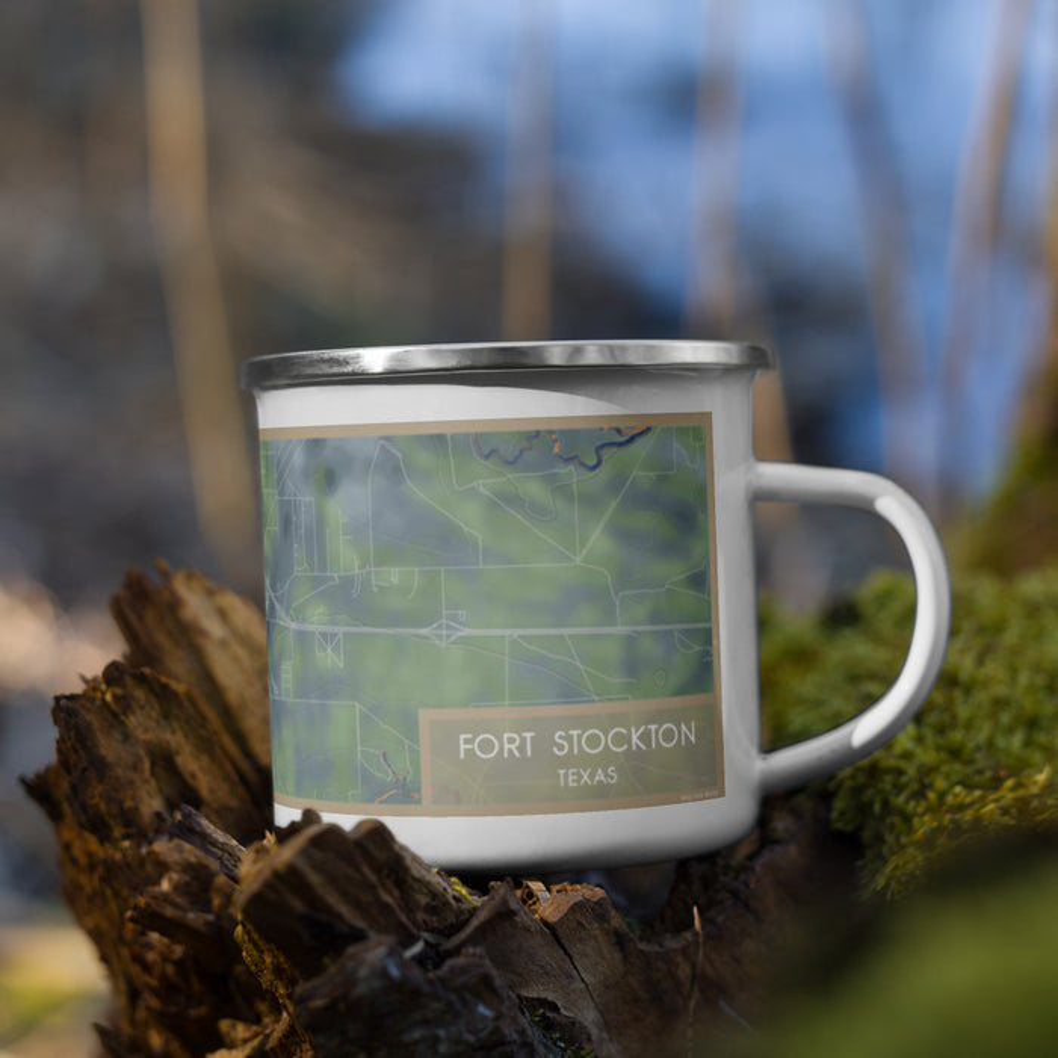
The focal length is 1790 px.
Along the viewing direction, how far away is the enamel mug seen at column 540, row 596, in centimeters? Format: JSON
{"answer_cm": 28.3}
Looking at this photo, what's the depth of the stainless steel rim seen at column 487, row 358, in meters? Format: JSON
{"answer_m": 0.277}
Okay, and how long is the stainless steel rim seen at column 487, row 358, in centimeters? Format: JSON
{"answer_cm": 8.3}
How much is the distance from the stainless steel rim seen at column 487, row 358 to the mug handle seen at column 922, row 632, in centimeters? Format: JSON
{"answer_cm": 9.0}
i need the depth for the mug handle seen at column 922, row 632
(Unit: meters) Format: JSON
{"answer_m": 0.304}
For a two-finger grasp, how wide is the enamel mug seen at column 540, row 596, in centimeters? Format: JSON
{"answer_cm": 8.6}
